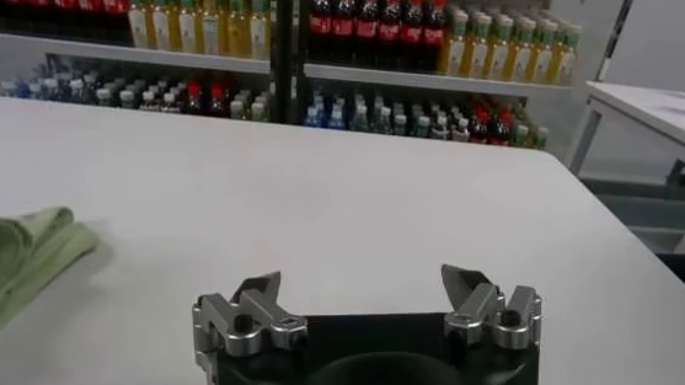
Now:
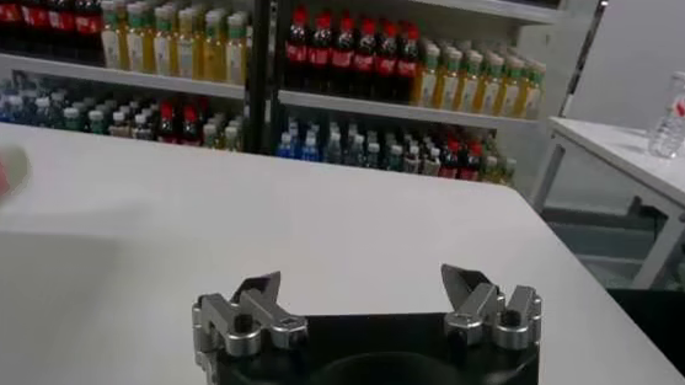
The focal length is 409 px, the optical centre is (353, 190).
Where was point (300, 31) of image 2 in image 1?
[324, 2]
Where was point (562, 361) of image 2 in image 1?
[608, 321]
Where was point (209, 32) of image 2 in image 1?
[233, 7]
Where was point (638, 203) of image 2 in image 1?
[679, 172]
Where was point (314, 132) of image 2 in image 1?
[340, 105]
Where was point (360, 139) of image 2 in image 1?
[387, 111]
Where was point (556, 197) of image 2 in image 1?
[590, 168]
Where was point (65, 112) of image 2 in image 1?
[98, 93]
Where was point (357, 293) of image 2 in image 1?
[395, 256]
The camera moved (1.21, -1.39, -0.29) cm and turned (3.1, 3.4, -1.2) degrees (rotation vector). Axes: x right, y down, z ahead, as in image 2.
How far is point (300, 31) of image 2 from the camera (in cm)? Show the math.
In image 1: (324, 2)
Lens distortion: small
With the camera's turn undone = (324, 2) rotated by (-3.1, -3.4, 1.2) degrees = (304, 26)
Disparity in y = 26 - 31 = -5 px, too small to triangulate
Depth ~ 123.7 cm
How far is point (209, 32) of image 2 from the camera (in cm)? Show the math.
In image 1: (233, 7)
Lens distortion: small
With the camera's turn undone = (233, 7) rotated by (-3.1, -3.4, 1.2) degrees = (213, 27)
Disparity in y = 27 - 32 = -5 px, too small to triangulate
Depth ~ 123.7 cm
